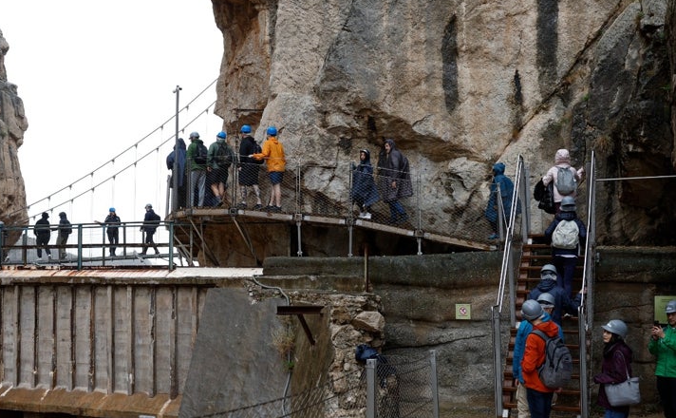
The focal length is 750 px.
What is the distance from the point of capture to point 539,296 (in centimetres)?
797

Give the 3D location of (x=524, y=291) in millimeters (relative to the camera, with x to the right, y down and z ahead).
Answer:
(2700, 1188, 10689)

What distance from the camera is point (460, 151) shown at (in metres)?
17.8

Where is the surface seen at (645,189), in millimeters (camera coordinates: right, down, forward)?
(5764, -368, 13812)

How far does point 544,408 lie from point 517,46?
11.9 m

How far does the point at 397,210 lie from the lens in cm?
1589

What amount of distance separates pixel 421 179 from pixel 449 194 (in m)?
0.83

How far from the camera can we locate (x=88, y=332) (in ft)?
54.6

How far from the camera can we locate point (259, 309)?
12.6 meters

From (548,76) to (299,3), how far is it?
250 inches

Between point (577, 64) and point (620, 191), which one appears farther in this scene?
point (577, 64)

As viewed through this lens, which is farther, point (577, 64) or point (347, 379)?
point (577, 64)

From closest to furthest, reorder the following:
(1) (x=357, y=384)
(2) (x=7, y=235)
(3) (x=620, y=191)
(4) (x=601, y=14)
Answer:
(1) (x=357, y=384) → (3) (x=620, y=191) → (4) (x=601, y=14) → (2) (x=7, y=235)

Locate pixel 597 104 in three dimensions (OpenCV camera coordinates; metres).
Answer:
(5.56, -2.25, 15.86)

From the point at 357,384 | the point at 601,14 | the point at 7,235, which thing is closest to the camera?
the point at 357,384

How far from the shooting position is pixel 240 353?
12419 millimetres

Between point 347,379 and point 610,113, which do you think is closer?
point 347,379

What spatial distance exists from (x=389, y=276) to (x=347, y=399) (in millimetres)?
2881

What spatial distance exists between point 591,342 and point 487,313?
7.23 ft

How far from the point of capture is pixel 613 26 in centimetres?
1657

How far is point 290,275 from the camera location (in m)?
13.0

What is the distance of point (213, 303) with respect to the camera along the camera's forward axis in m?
13.3

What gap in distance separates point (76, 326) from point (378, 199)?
23.8ft
